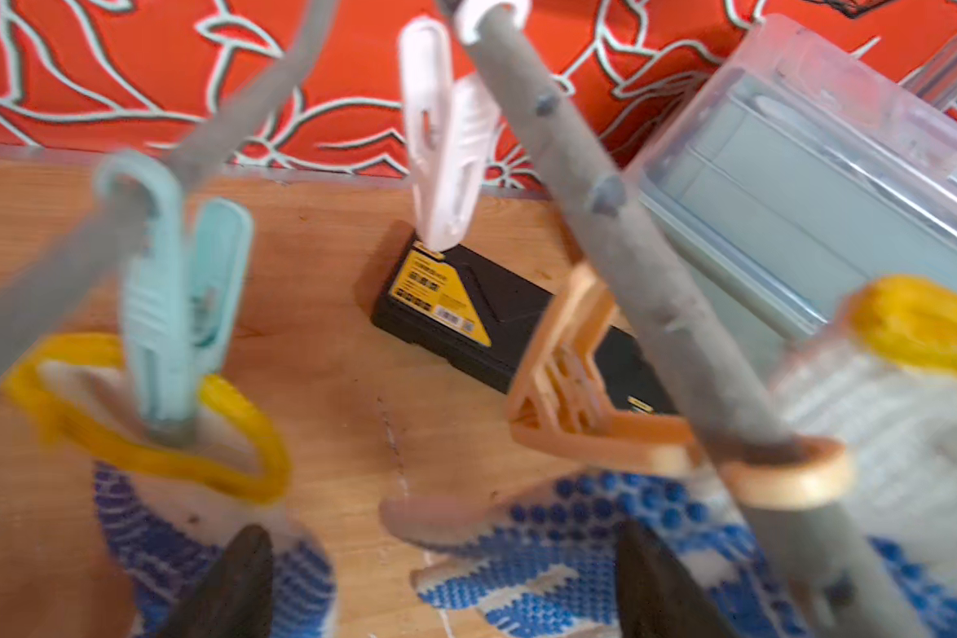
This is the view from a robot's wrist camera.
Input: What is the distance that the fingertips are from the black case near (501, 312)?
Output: Close to 320 mm.
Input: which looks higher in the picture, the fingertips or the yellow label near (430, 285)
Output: The yellow label near (430, 285) is higher in the picture.
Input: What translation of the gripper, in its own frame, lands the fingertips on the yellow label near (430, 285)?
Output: You'd move 5 mm left, 124 mm down and 286 mm forward.
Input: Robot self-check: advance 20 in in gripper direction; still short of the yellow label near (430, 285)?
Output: nope
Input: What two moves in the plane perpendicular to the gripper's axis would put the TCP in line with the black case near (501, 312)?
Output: To line the gripper up with the black case near (501, 312) in its own frame, it should move 48 mm right and 144 mm down.
